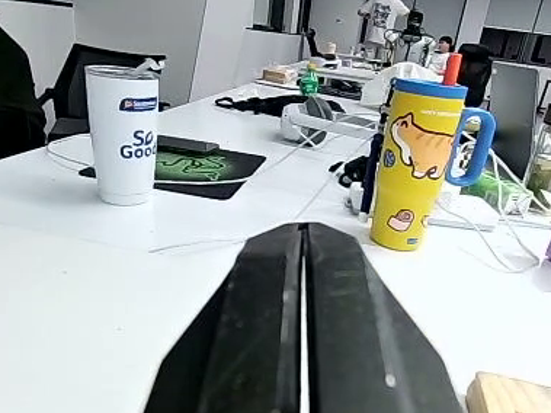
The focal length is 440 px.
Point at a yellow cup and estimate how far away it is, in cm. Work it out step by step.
Pixel: (428, 117)
Edge pixels: (416, 248), (448, 86)
Size in pixels = sqrt((448 - 416)^2 + (248 - 86)^2) = 165 px
True size ≈ 19.9 cm
Distance = focal length * true size / size in pixels = 440 * 19.9 / 165 = 53.1 cm
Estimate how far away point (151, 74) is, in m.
0.545
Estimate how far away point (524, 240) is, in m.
0.639
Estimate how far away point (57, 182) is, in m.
0.620
